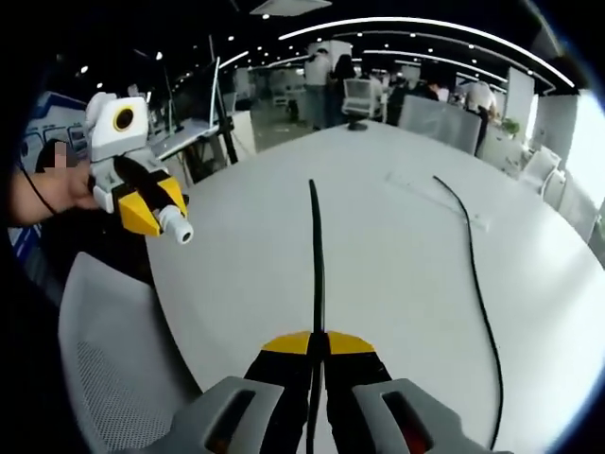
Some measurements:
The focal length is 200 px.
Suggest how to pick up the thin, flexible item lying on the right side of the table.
Pinch it gently, without kinking it
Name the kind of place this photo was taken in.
An office
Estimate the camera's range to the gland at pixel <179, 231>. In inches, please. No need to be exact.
5 inches
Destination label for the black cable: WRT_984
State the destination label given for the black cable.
WRT_984
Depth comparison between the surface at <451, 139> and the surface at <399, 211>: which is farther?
the surface at <451, 139>
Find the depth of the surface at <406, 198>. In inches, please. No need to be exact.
17 inches
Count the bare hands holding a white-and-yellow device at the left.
One
